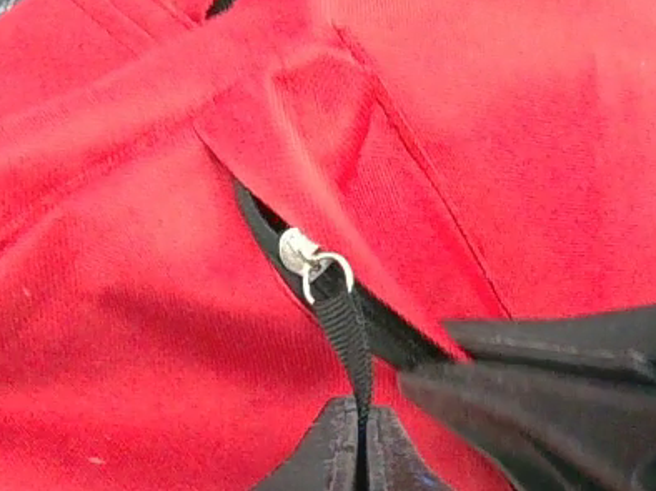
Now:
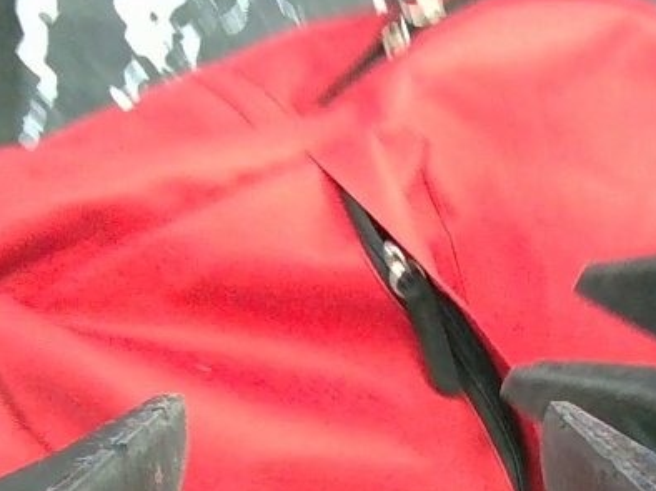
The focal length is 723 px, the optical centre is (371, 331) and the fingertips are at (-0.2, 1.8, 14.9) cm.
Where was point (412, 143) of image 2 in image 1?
[329, 64]
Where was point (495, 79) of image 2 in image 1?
out of view
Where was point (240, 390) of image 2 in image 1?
[154, 481]
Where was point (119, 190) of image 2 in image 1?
out of view
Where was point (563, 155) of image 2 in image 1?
[591, 27]
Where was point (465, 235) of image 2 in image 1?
[453, 173]
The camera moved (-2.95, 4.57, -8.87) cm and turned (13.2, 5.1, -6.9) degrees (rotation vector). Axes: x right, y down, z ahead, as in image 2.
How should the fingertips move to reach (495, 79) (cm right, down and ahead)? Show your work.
In image 1: out of view, so can't triangulate
Depth ≈ 30.3 cm
Right of the camera = (x - centre x) × depth / focal length = (495 - 371) × 30.3 / 723 = 5.2 cm
Down from the camera = (y - centre y) × depth / focal length = (79 - 331) × 30.3 / 723 = -10.6 cm
From the fingertips = (right, down, depth) - fingertips = (5.2, -10.6, 30.3) - (-0.2, 1.8, 14.9) = (5.4, -12.4, 15.4) cm
Between the fingers? no
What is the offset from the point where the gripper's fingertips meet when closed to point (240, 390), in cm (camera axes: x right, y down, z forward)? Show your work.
In image 1: (154, 481)
Lens distortion: small
Without the rotation = (154, 481) rotated by (-13.2, -5.1, 6.9) degrees = (32, 640)
Disparity in y = 640 - 390 = 250 px
Pixels from centre = 640 - 331 = 309 px
Depth = (focal length × move down - pixels from centre × move ahead) / disparity = (723 × 4.57 - 309 × (-8.87)) / 250 = (3304.11 - (-2740.83)) / 250 = 6044.94 / 250 = 24.2 cm
Right of the camera = (x - centre x) × depth / focal length = (240 - 371) × 24.2 / 723 = -4.4 cm
Down from the camera = (y - centre y) × depth / focal length = (390 - 331) × 24.2 / 723 = 2.0 cm
From the fingertips = (right, down, depth) - fingertips = (-4.4, 2.0, 24.2) - (-0.2, 1.8, 14.9) = (-4.2, 0.2, 9.3) cm
Between the fingers? no
